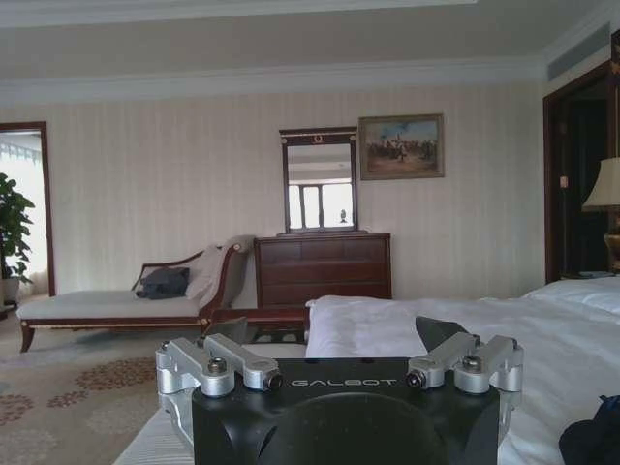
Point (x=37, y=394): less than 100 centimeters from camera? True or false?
False.
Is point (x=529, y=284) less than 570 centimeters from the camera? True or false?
True.
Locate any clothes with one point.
(x=591, y=440)
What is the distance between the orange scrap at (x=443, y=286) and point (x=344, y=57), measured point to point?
Orange scrap not visible.
